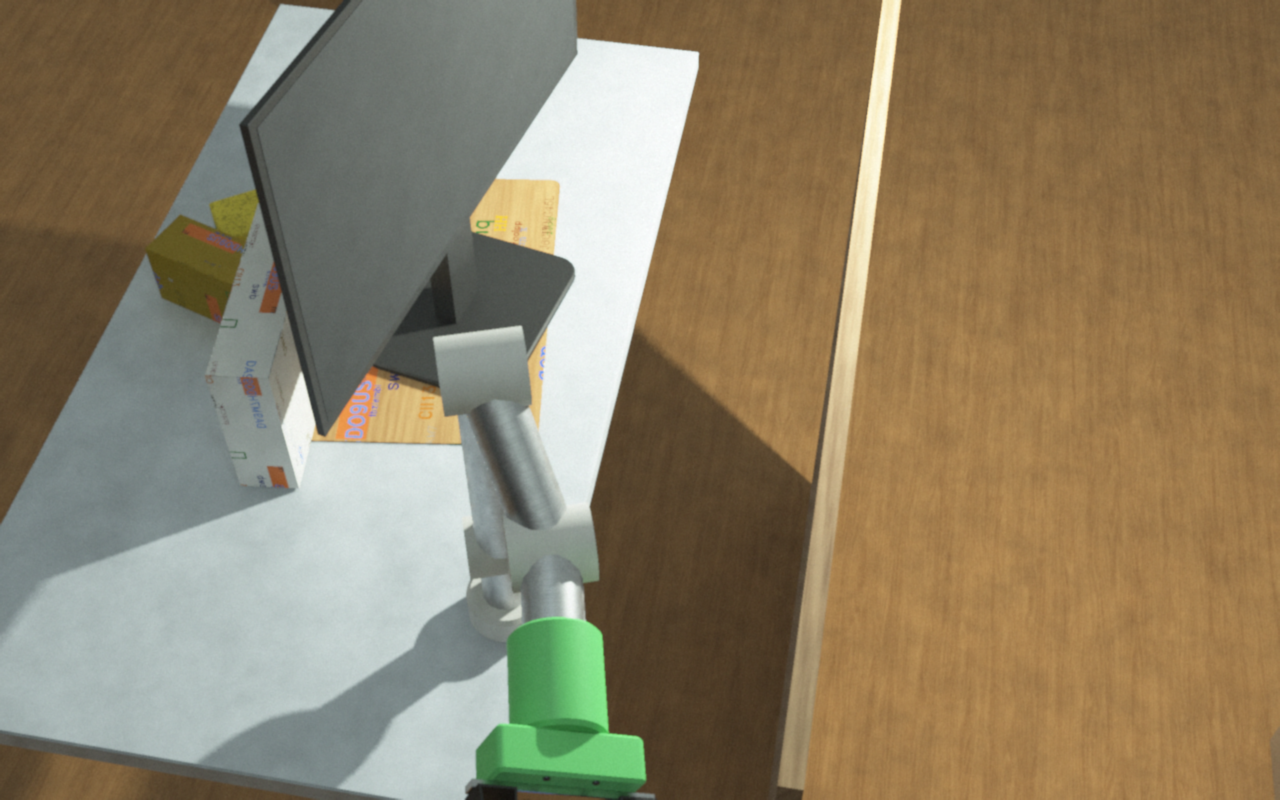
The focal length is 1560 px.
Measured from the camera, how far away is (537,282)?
5.671ft

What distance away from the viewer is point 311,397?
1.385 m

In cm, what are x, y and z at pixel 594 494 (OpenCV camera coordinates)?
(-7.8, 16.3, 268.9)

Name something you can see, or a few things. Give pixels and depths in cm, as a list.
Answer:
- monitor [404, 183]: 143.1 cm

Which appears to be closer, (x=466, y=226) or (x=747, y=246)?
(x=466, y=226)

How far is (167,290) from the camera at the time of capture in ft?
5.605

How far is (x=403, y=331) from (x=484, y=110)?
0.266m

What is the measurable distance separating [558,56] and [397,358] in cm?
38.0

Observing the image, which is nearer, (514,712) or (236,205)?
(514,712)

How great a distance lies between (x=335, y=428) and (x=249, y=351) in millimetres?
183

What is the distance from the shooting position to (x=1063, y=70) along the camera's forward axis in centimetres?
342.2

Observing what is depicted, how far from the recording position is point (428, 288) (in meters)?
1.722

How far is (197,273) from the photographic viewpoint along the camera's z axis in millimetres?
1651

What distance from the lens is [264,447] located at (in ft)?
4.955

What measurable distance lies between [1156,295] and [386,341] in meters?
1.944

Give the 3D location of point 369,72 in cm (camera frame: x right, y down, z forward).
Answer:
(-22.6, -27.3, 130.0)

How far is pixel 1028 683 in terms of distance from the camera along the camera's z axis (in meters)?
2.458
